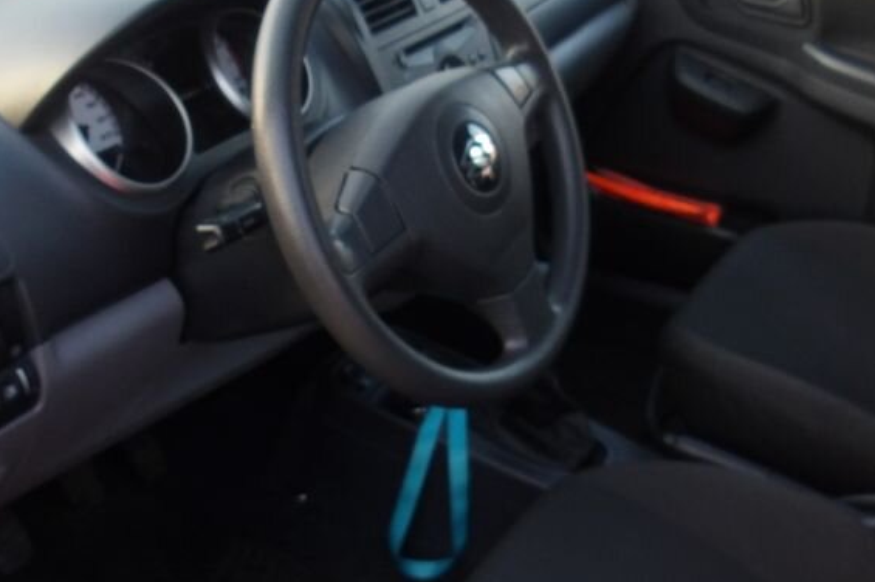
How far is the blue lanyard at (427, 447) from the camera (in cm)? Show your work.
Endpoints: (437, 407), (424, 581)
Physical size ≈ 18.1 cm
Size in the image = √((437 - 424)² + (581 - 407)²) = 174 px
Focal length ≈ 1240 px
Depth = focal length · physical size / size in the image = 1240 · 18.1 / 174 = 129.0 cm
